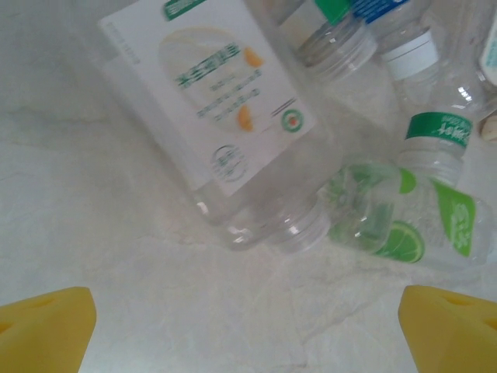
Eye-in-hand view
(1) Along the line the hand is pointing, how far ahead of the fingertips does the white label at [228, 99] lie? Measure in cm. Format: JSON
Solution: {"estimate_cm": 7.2}
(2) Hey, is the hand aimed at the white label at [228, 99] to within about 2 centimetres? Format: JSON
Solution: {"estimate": false}
